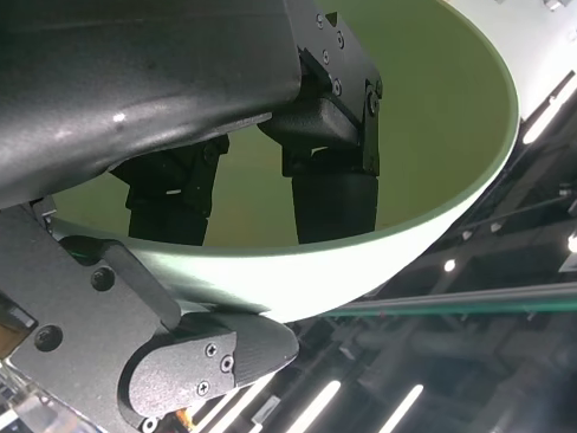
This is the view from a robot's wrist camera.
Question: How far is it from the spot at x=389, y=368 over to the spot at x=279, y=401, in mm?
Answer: Around 1751mm.

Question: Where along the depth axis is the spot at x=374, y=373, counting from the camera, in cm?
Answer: The depth is 510.0cm.

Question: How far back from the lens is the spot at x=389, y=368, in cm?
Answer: The depth is 497.0cm.

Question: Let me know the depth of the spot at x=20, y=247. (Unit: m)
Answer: The spot at x=20, y=247 sits about 0.071m away.

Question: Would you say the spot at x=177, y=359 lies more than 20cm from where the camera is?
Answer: No

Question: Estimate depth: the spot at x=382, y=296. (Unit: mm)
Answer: Approximately 5942mm.

